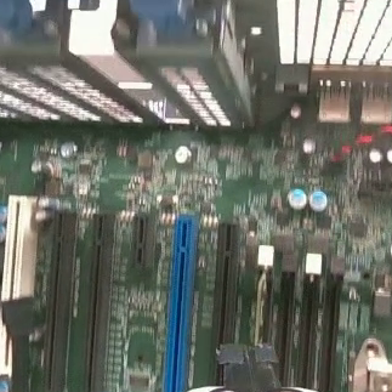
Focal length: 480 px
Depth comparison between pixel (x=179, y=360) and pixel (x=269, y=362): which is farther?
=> Pixel (x=179, y=360)
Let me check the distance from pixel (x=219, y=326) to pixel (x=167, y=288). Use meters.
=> ~0.031 m
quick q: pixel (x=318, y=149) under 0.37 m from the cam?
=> Yes
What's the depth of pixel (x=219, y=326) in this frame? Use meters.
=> ~0.220 m
